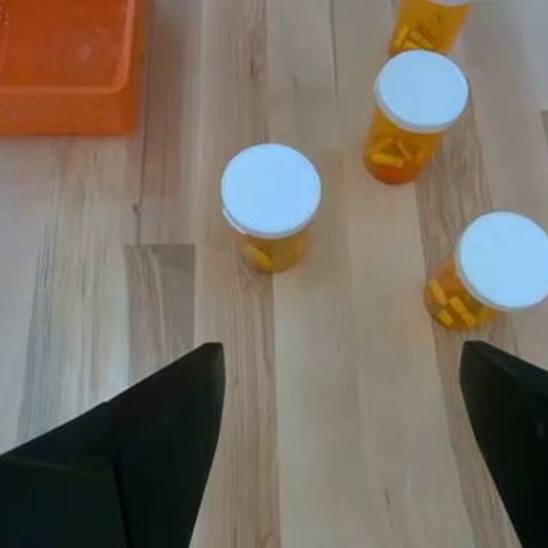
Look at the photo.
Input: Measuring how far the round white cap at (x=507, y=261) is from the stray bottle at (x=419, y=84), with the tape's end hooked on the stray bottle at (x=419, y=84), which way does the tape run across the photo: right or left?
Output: Right
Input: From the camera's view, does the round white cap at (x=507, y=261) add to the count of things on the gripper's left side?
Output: No
